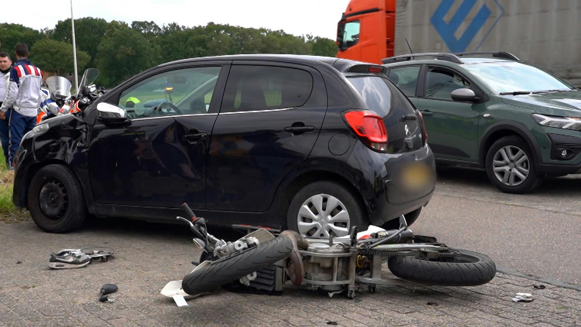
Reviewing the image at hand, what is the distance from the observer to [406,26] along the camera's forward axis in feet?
54.1

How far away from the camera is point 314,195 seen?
5715 mm

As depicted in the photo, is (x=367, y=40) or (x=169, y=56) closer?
(x=367, y=40)

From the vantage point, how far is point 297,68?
605cm

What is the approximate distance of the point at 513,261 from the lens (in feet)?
19.2

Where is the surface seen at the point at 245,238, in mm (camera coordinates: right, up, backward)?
(-289, -482, -4674)

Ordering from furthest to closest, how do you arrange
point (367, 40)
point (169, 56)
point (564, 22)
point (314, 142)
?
1. point (169, 56)
2. point (367, 40)
3. point (564, 22)
4. point (314, 142)

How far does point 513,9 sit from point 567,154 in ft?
20.6

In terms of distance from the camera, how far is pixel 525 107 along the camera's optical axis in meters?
9.02

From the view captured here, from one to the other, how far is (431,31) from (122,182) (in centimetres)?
1099

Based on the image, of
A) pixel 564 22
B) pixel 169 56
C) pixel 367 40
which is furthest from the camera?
pixel 169 56

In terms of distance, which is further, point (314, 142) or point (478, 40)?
point (478, 40)

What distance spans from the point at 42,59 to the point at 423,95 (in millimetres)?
71513

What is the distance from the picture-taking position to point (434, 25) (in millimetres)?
15871

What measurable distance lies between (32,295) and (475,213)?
490 centimetres

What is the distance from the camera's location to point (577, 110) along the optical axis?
875cm

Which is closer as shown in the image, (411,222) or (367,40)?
(411,222)

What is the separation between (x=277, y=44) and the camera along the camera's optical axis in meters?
73.4

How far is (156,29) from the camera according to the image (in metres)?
78.3

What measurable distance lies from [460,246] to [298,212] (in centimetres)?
163

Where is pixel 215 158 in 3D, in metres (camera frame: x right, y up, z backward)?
(-0.63, 0.04, -6.08)

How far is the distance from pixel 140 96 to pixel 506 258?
11.4 ft

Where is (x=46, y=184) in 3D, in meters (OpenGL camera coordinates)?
(-2.32, -0.20, -6.85)
